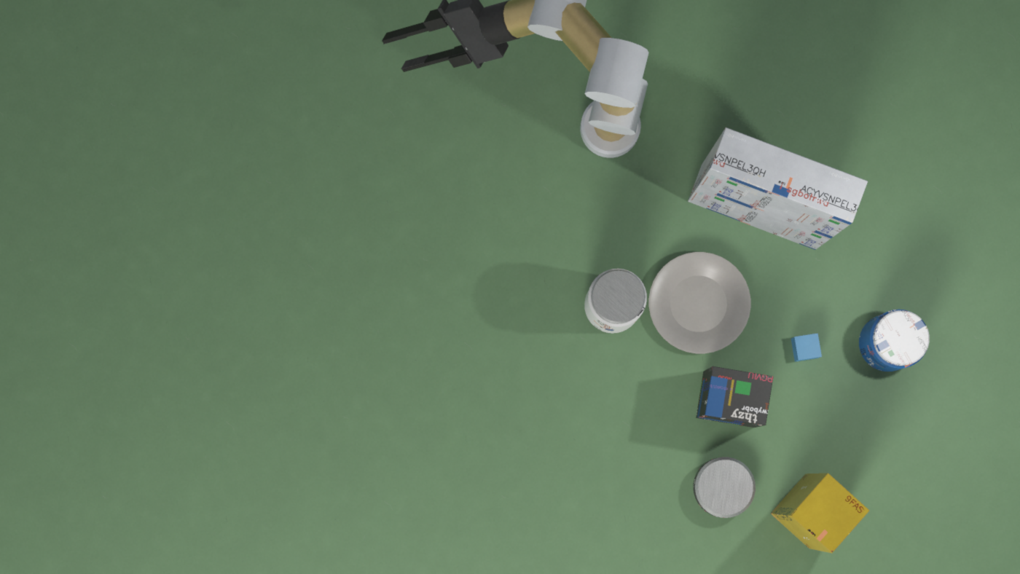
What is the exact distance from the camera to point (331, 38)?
2813mm

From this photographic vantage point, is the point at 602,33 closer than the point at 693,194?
Yes

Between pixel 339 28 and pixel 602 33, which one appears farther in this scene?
pixel 339 28

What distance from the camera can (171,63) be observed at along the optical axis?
2.81 metres

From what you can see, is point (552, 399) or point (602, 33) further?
point (552, 399)

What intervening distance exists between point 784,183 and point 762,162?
0.04 m

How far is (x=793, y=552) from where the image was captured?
2743mm

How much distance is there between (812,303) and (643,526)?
40.0 centimetres

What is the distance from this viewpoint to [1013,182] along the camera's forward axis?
9.183 feet

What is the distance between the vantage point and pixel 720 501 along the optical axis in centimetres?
271.5

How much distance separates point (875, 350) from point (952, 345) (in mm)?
158

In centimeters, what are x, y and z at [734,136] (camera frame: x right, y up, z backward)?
(29.0, 19.4, -250.5)

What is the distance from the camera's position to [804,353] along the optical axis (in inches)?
107.80

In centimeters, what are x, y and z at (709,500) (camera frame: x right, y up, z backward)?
(27.9, -29.9, -271.5)

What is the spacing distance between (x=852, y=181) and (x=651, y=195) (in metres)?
0.38

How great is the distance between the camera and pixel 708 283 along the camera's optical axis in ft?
9.11

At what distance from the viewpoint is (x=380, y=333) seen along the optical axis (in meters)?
2.77
